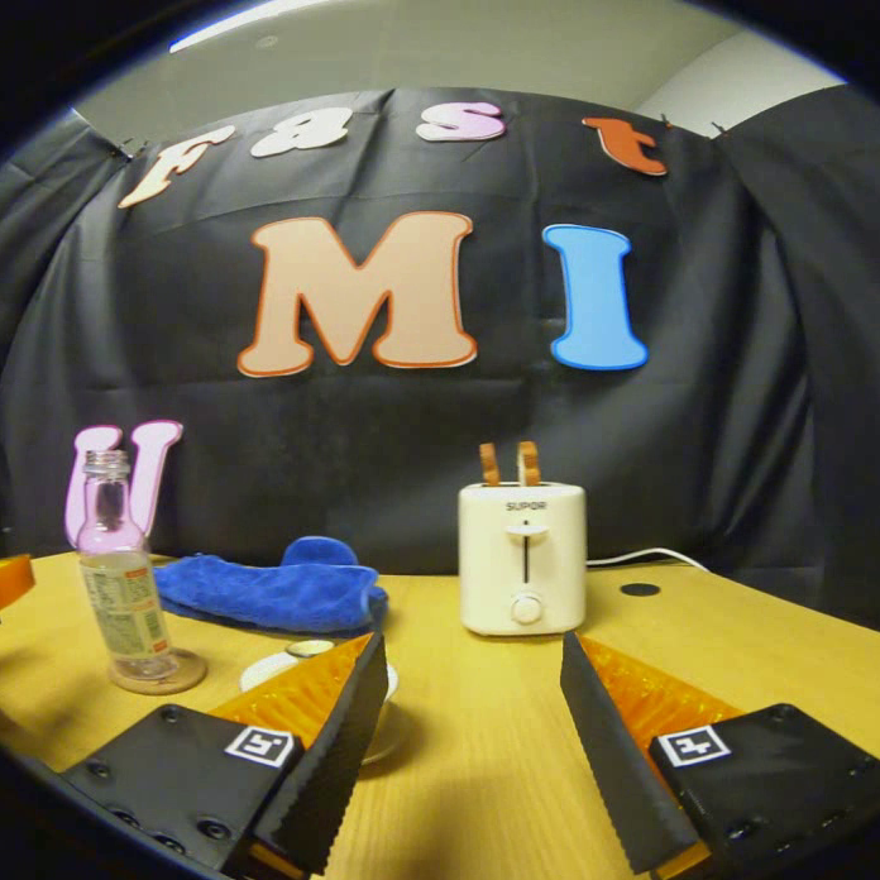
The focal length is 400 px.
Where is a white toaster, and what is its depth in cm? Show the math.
Pixel: (522, 522)
Edge pixels: (459, 559), (584, 557)
Size in pixels = √((584 − 459)² + (559 − 557)²) = 125 px
Actual size ≈ 12.3 cm
Depth = focal length × actual size ÷ size in pixels = 400 × 12.3 ÷ 125 = 39.4 cm
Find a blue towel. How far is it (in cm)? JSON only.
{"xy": [314, 596], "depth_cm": 38.4}
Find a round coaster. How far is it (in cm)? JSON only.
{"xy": [191, 665], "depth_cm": 23.9}
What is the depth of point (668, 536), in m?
0.619
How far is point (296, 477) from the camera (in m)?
0.612
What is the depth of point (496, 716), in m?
0.231
